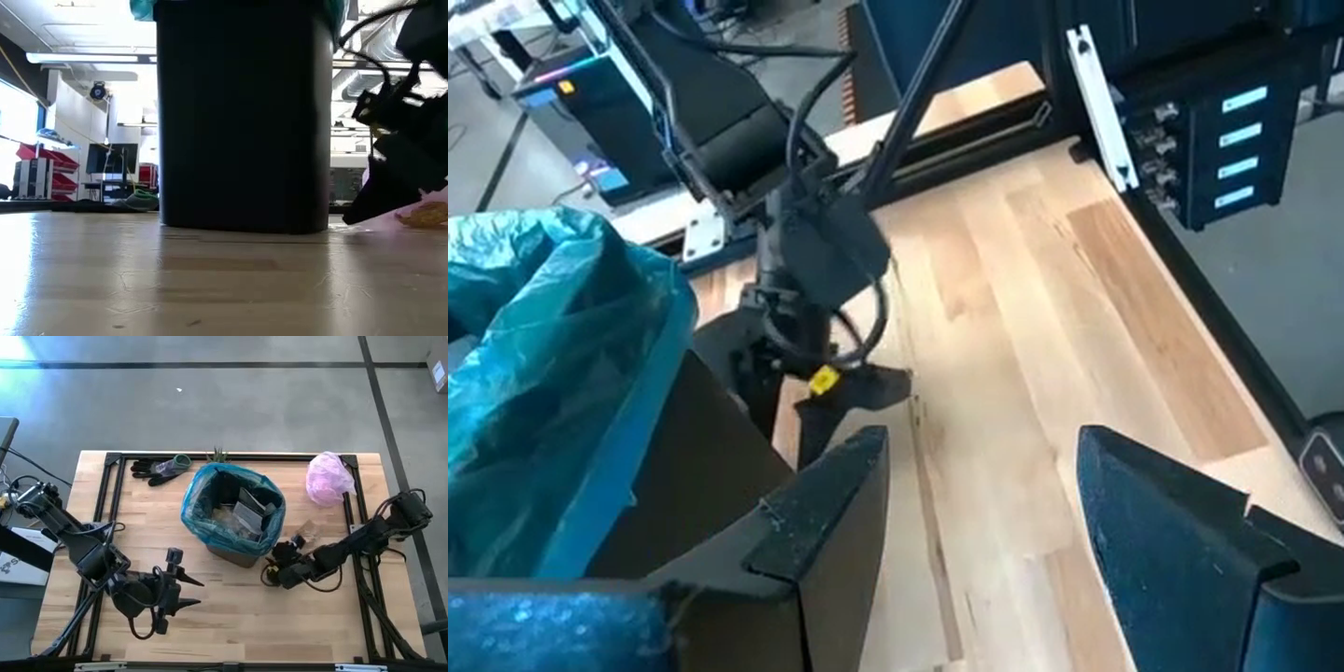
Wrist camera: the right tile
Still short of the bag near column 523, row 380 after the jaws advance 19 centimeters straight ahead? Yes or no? No.
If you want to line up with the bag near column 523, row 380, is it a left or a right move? It's left for the bag near column 523, row 380.
